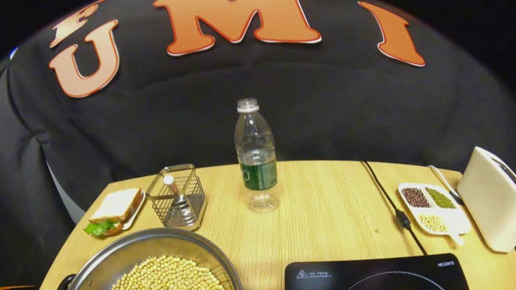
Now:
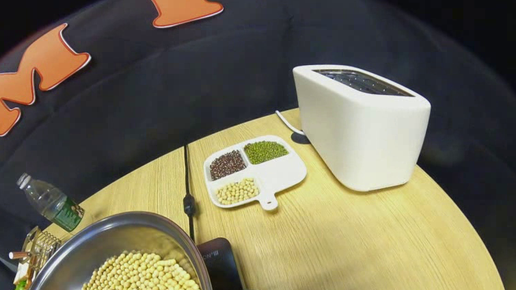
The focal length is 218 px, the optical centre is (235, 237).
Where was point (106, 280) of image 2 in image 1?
[147, 274]
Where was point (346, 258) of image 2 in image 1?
out of view
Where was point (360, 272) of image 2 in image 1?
out of view
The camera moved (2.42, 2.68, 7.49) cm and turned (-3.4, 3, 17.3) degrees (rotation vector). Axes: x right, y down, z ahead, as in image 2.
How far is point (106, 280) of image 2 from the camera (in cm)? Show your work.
In image 1: (147, 274)
Lens distortion: too large to triangulate
Depth: about 20.6 cm
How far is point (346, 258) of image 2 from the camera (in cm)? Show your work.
In image 1: out of view, so can't triangulate
Depth: about 20.5 cm
